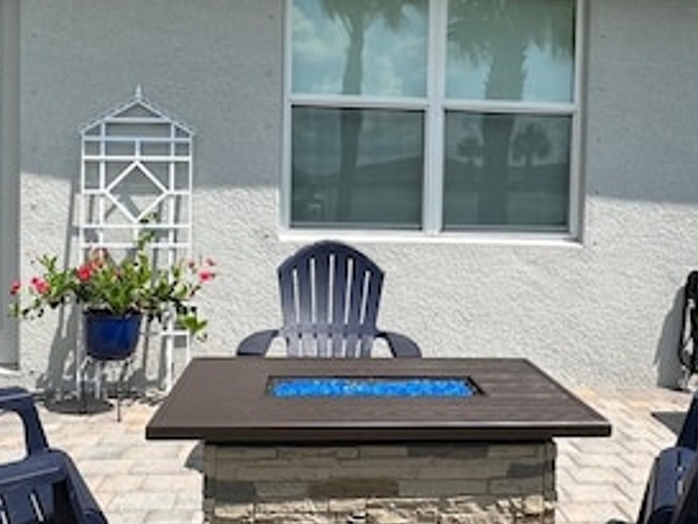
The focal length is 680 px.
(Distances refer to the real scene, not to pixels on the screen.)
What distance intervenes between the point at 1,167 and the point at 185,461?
2254 mm

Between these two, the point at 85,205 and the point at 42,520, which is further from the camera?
the point at 85,205

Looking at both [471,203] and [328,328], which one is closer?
[328,328]

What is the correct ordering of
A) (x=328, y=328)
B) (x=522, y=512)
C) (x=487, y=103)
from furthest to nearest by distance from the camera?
1. (x=487, y=103)
2. (x=328, y=328)
3. (x=522, y=512)

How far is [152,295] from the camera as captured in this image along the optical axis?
12.6 ft

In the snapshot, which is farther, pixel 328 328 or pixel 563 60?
pixel 563 60

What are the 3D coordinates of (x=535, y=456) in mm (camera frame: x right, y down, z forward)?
(513, 522, 1853)

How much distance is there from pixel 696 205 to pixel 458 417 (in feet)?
10.9

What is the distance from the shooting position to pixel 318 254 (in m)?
3.75

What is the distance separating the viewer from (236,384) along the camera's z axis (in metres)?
2.21

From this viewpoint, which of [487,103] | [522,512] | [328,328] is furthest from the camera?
[487,103]

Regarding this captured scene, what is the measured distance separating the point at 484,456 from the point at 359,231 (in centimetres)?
263

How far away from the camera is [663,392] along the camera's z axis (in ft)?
14.5

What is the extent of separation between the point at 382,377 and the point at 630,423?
2.16 m

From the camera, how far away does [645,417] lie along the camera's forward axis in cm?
393

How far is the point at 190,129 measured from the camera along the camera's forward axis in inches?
161

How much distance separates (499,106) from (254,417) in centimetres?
314

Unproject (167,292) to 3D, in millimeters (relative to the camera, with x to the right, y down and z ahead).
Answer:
(-1013, 160, 3884)

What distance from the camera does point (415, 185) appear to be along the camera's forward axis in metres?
4.36

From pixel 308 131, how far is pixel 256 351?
168 cm

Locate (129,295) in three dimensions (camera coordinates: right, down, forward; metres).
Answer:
(-1.20, 0.17, 3.80)

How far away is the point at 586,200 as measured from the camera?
14.1ft

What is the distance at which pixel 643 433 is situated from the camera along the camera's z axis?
3.69 meters
